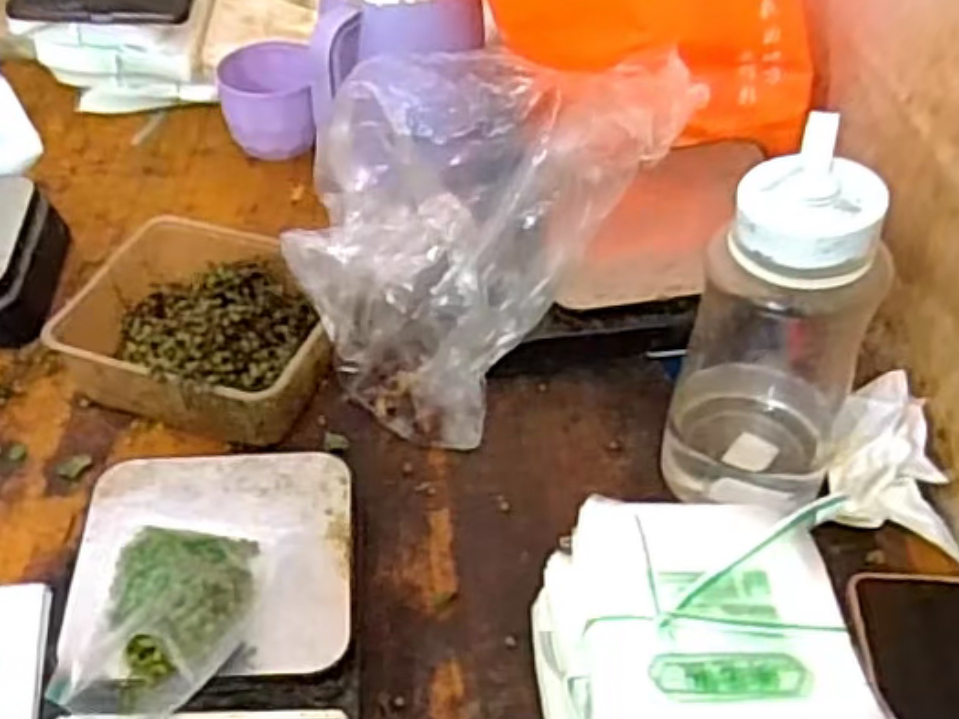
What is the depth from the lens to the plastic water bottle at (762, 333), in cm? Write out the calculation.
Edge pixels: (836, 113), (705, 502)
True span parallel to the image plane: about 22.1 cm
Apparent span = sqrt((836 - 705)^2 + (502 - 113)^2) = 410 px
Focal length: about 1030 px
Depth = focal length * true span / apparent span = 1030 * 22.1 / 410 = 55.5 cm
